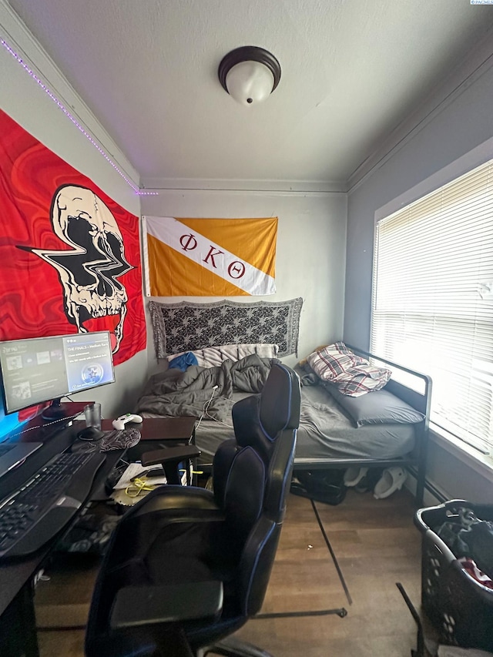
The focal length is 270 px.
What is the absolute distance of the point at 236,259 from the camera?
305 centimetres

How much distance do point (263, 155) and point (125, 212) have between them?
54.7 inches

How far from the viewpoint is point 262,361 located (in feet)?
9.04

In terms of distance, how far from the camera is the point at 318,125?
2.05m

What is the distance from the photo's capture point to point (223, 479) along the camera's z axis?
3.72 ft

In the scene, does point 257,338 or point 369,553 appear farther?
point 257,338

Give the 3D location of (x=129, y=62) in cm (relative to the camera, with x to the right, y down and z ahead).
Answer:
(-65, -147, 150)

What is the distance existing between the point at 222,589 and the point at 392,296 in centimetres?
229

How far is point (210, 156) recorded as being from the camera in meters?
2.50

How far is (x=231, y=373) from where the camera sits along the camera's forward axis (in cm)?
262

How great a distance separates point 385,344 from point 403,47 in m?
1.95

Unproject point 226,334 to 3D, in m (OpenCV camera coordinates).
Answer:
(-0.23, 0.07, 3.12)

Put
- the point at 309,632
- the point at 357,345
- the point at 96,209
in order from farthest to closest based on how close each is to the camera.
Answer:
1. the point at 357,345
2. the point at 96,209
3. the point at 309,632

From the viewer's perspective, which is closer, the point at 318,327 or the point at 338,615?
the point at 338,615

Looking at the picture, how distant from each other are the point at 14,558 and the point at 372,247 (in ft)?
9.69

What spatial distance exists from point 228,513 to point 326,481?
120cm

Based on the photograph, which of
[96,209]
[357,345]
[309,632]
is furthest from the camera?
[357,345]

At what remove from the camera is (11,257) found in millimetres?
1286

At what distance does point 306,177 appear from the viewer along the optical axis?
2.93m

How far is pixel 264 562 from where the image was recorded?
2.49ft

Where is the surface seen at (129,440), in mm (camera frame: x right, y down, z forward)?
(-564, 540, 1301)

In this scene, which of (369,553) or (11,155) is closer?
(11,155)

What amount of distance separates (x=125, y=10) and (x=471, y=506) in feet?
9.23
